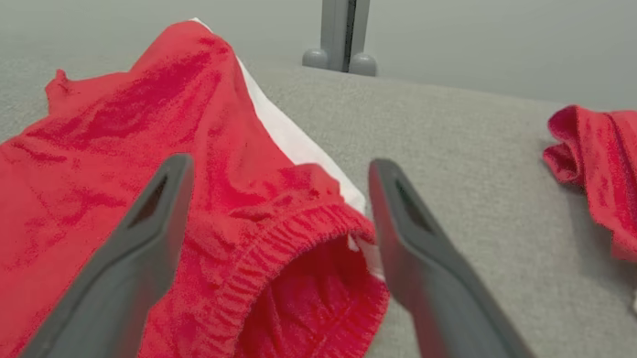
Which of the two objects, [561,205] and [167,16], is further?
[167,16]

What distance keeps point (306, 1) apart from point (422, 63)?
0.183 metres

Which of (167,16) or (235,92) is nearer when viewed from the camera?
(235,92)

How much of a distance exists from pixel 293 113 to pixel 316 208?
14.8cm

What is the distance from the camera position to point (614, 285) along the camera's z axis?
0.203 metres

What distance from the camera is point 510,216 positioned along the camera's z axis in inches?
9.09

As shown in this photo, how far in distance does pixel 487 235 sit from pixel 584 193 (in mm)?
70

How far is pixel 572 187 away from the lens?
25.2 cm

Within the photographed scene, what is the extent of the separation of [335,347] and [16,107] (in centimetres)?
25.9

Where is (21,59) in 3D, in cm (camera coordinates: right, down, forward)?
(-24.8, -10.0, 34.4)

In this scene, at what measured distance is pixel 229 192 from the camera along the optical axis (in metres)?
0.202

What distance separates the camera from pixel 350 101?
1.040 ft

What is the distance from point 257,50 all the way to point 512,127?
0.454 metres

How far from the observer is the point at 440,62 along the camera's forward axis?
61.7 centimetres

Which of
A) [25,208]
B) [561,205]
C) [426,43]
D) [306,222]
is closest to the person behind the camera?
[306,222]

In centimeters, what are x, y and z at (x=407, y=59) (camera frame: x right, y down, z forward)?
(12.3, -17.0, 62.5)

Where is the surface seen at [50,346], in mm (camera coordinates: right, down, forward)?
(-37, 23, 60)

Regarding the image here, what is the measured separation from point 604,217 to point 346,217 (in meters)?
0.122

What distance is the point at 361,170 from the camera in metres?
0.250

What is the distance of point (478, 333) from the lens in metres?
0.068

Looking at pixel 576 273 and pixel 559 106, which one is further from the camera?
pixel 559 106

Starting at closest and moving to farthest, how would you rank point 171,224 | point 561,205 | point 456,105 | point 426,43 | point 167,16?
point 171,224 < point 561,205 < point 456,105 < point 426,43 < point 167,16

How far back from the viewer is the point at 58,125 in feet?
0.779
